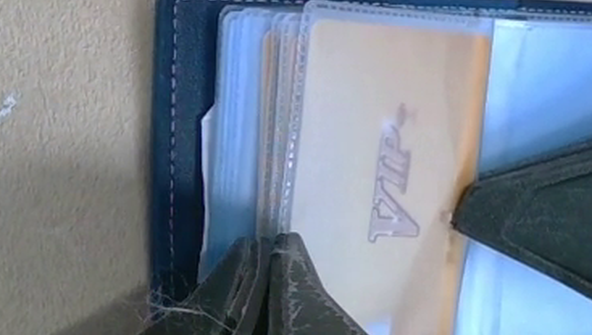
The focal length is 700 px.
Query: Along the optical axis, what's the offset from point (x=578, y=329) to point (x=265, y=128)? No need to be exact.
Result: -0.06 meters.
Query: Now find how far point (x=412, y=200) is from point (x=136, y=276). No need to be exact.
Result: 0.07 meters.
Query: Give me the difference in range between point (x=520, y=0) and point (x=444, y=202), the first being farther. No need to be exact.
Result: 0.03 meters.
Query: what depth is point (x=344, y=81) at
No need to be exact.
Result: 0.15 meters.
